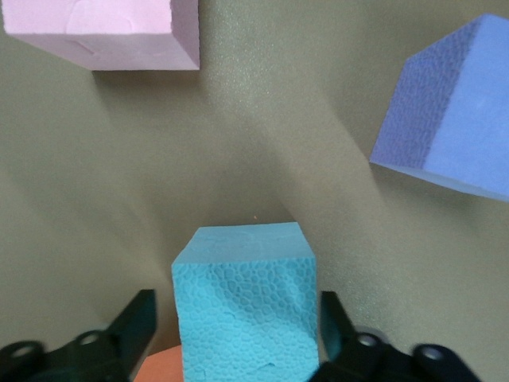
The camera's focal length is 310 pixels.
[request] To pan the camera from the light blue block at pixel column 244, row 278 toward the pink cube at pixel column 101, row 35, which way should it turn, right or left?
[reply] Left
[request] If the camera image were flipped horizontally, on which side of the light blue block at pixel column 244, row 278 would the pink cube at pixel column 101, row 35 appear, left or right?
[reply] Right
